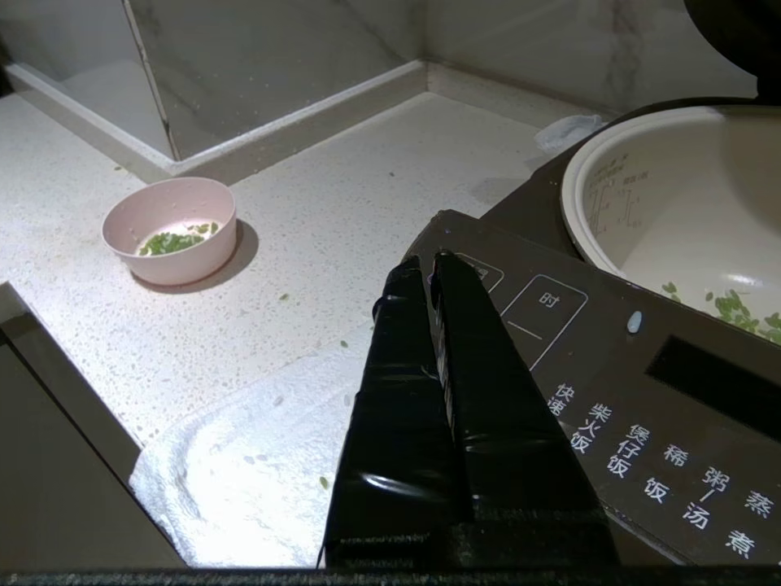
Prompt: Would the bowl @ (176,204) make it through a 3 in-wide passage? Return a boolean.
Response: False

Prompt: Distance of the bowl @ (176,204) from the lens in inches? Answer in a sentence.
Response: The camera is separated from the bowl @ (176,204) by 20.4 in.

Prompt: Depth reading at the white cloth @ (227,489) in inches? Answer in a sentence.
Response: The white cloth @ (227,489) lies at roughly 12.7 in from the camera.

